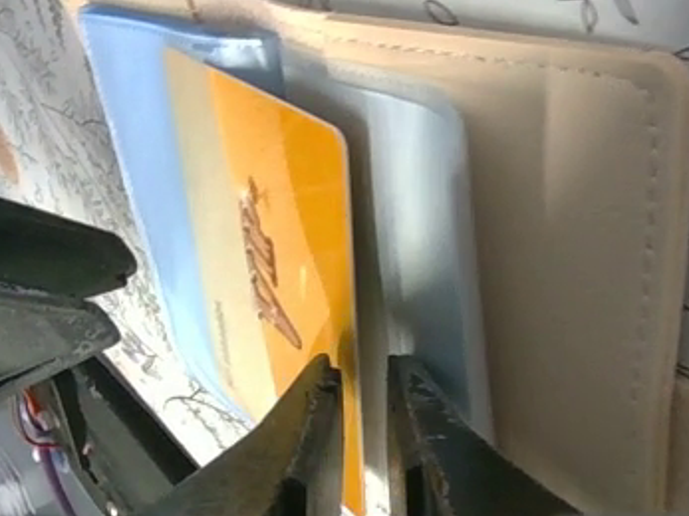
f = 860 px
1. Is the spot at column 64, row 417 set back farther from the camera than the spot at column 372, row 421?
yes
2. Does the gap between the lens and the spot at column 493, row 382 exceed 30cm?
no
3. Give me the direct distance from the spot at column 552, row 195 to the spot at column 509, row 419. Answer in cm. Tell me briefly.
About 4.1cm.
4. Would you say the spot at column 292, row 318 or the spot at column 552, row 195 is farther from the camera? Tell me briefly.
The spot at column 292, row 318 is the more distant one.
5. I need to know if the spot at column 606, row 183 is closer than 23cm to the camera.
yes
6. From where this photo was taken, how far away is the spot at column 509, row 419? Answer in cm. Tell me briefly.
Looks like 13.4cm.
